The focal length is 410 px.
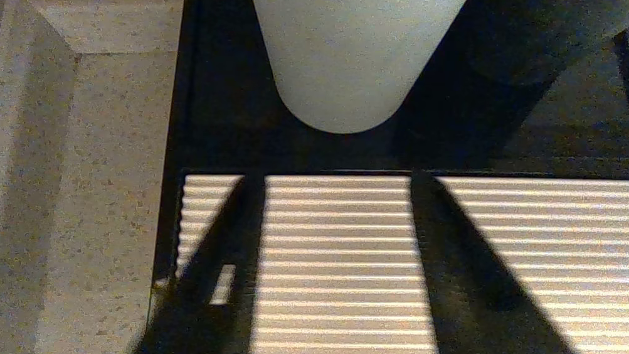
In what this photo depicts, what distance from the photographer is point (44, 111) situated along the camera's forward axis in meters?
0.24

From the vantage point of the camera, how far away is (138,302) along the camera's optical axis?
219 millimetres

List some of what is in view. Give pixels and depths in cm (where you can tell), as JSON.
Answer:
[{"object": "white cup", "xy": [343, 45]}, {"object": "dark cup", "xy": [530, 27], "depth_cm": 17.1}]

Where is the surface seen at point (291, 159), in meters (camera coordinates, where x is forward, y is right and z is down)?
(0.183, -0.010, -0.008)

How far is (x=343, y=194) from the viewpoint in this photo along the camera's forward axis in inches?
6.99

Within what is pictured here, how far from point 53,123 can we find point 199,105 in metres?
0.12

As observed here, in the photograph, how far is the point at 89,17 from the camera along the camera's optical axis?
24.8 centimetres

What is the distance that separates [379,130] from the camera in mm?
188

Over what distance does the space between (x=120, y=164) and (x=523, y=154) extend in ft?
0.73

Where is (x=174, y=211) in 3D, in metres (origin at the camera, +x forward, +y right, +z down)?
(0.173, -0.061, 0.015)

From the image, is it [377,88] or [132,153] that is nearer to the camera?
[377,88]

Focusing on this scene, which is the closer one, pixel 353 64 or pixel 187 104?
pixel 353 64

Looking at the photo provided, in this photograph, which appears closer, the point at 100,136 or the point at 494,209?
the point at 494,209

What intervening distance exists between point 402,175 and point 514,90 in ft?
0.23

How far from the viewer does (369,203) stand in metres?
0.18

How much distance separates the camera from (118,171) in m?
0.24

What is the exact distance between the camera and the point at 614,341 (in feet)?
0.52

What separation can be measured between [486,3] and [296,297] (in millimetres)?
147
